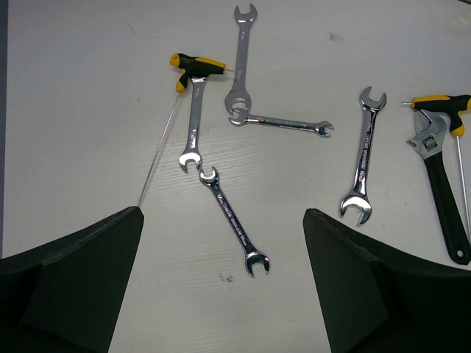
Please report the left/right offset of the black-handled adjustable wrench at pixel (441, 191) from the gripper.
right by 10.1 in
How far is the black-handled adjustable wrench at pixel (441, 191) from me, looking through this camera?
13.4 in
What advance is still needed to bring the fingertips level with the longer open-end wrench at pixel (362, 154)?
6.8 in
Gripper pointing at the yellow-and-black T-handle driver at pixel (197, 65) with under 1 in of offset from its axis? Yes or no?
no
Along the gripper's axis, how far is the yellow-and-black T-handle driver at pixel (197, 65) ahead of the jaws?
10.9 in
